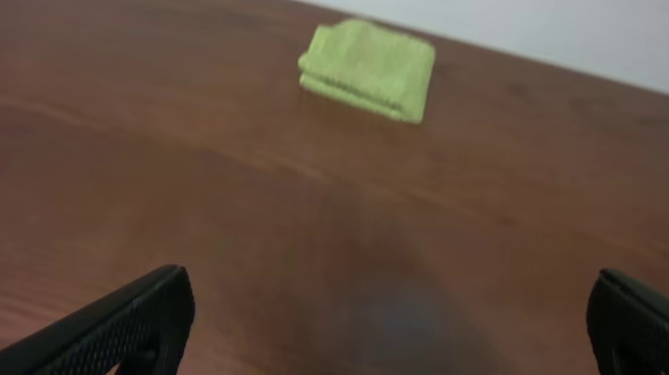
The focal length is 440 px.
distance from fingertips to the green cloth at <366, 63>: 17.7 in
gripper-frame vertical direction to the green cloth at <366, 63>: down
